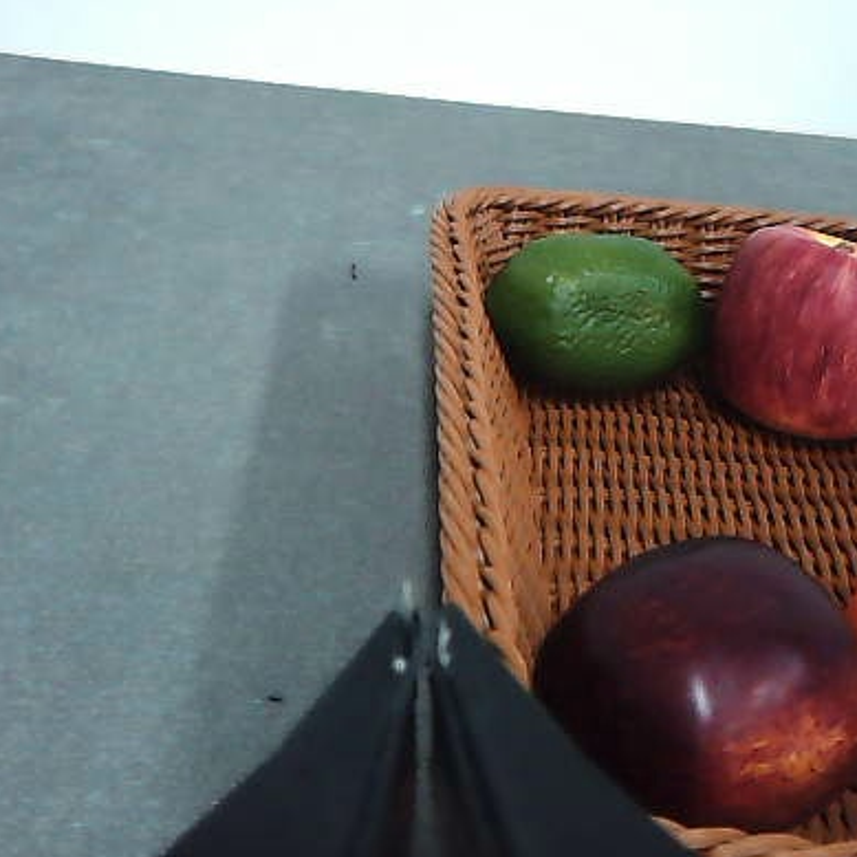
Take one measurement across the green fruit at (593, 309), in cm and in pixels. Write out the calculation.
True size ~ 5.6 cm
Endpoints: (593, 234), (593, 391)
Apparent size = 391 - 234 = 157 px
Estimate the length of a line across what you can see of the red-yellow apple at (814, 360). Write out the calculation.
True size ~ 6.6 cm
Endpoints: (798, 435), (841, 241)
Apparent size = sqrt((841 - 798)**2 + (435 - 241)**2) = 199 px
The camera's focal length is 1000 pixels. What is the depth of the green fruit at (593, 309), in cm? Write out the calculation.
Depth = focal length * true size / apparent size = 1000 * 5.6 / 157 = 35.7 cm
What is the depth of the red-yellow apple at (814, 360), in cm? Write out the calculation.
Depth = focal length * true size / apparent size = 1000 * 6.6 / 199 = 33.2 cm
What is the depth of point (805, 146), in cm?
70.3
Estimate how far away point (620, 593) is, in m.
0.211
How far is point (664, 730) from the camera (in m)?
0.191
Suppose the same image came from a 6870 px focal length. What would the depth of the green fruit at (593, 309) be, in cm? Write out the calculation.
Depth = focal length * true size / apparent size = 6870 * 5.6 / 157 = 245.0 cm
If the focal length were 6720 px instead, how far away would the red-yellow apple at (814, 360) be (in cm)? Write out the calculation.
Depth = focal length * true size / apparent size = 6720 * 6.6 / 199 = 222.9 cm
